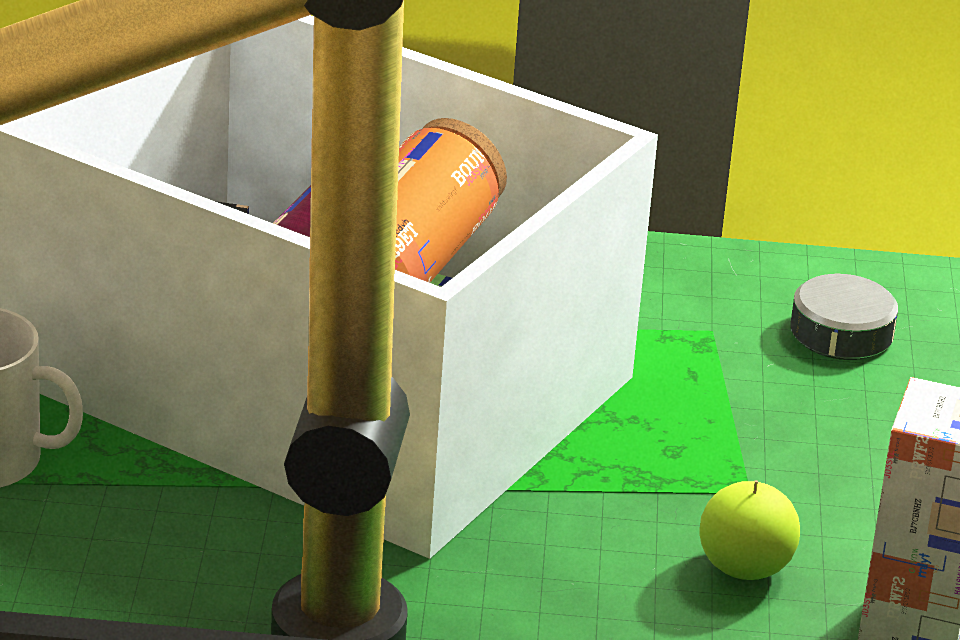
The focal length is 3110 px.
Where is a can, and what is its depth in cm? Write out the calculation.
Pixel: (844, 316)
Edges: (792, 309), (895, 324)
Size in the image = √((895 − 792)² + (324 − 309)²) = 104 px
Physical size ≈ 8.4 cm
Depth = focal length × physical size ÷ size in the image = 3110 × 8.4 ÷ 104 = 251.2 cm
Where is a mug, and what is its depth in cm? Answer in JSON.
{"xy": [26, 400], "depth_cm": 227.3}
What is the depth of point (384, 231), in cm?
196.6
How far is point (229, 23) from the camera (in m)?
1.855
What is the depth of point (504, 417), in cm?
228.3
